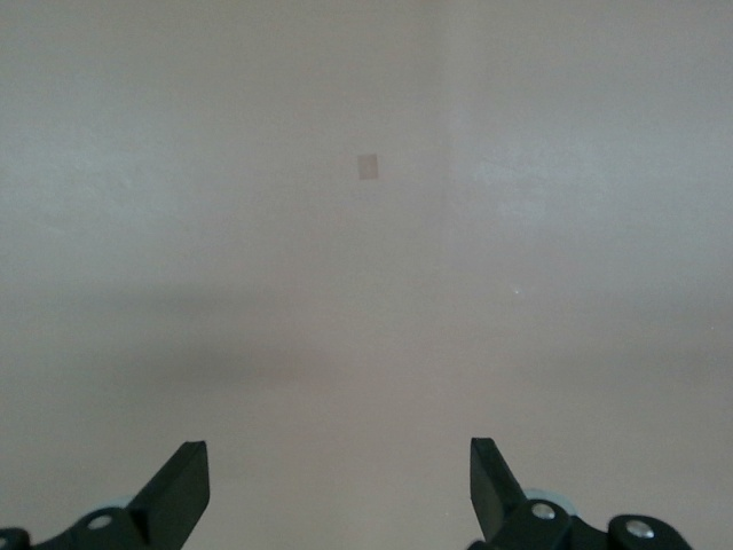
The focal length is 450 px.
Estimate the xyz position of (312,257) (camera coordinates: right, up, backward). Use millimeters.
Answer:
(-72, 28, -557)

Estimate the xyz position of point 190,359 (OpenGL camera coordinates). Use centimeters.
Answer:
(-23.1, -10.2, -56.9)

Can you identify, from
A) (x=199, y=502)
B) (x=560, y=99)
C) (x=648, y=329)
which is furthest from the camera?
(x=648, y=329)

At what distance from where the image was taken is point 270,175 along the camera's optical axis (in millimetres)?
543

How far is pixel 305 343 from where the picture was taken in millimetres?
570

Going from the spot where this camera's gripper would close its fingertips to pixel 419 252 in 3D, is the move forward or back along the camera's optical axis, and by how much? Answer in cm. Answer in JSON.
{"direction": "forward", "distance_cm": 39.4}

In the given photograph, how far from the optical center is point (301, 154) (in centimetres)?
54.1

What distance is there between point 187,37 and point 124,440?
1.686 feet

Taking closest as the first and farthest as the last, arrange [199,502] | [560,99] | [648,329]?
1. [199,502]
2. [560,99]
3. [648,329]

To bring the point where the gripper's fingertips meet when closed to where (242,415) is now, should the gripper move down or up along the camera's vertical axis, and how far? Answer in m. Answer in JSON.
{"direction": "down", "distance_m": 0.115}

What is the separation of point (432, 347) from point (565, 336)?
0.570 feet

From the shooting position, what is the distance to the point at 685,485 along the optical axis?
23.70 inches

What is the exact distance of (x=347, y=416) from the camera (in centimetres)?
58.3

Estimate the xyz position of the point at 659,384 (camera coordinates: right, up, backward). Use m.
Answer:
(0.384, -0.139, -0.584)

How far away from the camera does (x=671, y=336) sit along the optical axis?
1.891 ft

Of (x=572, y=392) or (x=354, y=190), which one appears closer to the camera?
(x=354, y=190)

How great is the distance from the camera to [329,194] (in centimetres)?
54.7

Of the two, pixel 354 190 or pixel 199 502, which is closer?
pixel 199 502

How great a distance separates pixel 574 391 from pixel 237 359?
443mm

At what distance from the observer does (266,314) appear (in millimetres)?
564

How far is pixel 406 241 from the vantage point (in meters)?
0.556

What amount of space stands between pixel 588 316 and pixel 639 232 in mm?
125

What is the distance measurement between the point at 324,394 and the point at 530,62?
48.6cm

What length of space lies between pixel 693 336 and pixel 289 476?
0.565m

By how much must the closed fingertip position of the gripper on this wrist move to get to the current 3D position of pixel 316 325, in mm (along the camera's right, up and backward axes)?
(-58, 4, -403)

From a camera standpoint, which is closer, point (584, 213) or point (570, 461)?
point (584, 213)

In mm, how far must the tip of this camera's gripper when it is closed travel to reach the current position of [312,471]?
474
